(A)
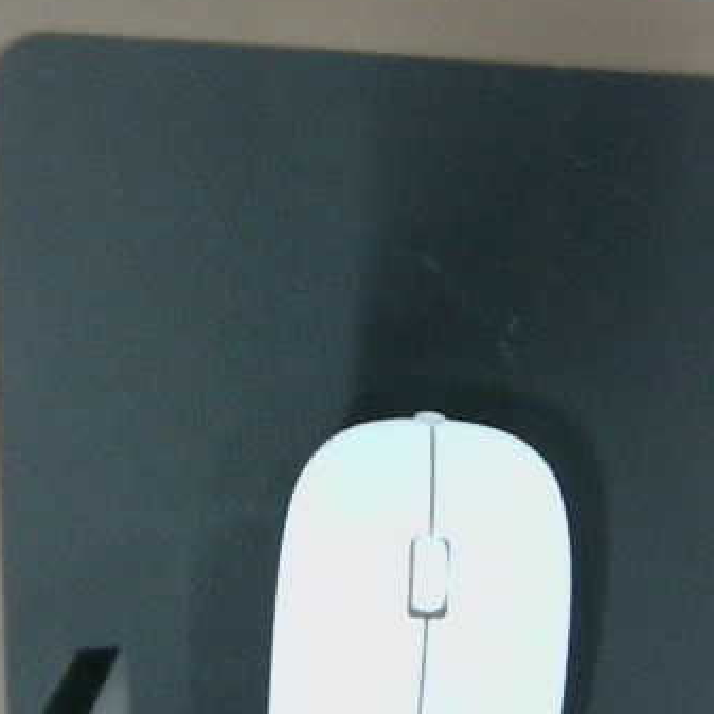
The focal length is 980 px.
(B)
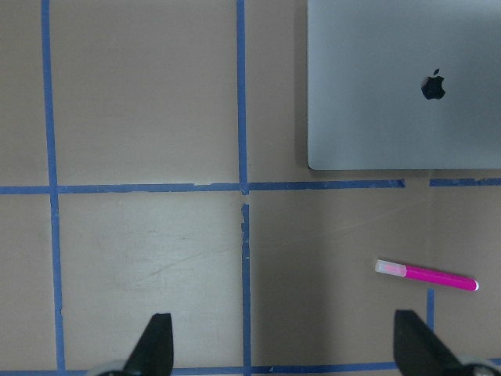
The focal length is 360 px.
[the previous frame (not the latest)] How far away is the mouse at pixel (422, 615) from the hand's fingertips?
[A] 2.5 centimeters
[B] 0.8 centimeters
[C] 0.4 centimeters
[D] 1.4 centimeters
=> A
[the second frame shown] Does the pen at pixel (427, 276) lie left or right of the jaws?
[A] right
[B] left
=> A
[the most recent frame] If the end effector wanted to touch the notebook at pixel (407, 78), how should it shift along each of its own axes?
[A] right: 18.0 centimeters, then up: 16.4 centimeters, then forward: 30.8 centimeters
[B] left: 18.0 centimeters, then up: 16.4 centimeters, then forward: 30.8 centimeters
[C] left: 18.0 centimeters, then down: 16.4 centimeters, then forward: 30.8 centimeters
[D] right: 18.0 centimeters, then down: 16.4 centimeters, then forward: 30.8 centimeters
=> A
